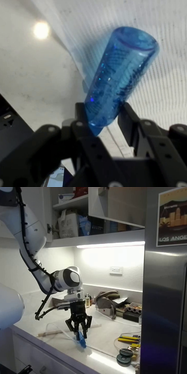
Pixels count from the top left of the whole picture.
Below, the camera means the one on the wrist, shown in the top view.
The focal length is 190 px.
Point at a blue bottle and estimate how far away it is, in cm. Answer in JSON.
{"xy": [119, 72], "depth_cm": 13.0}
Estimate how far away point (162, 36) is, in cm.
13.5
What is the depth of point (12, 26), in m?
0.14
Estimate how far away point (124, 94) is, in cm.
14.2
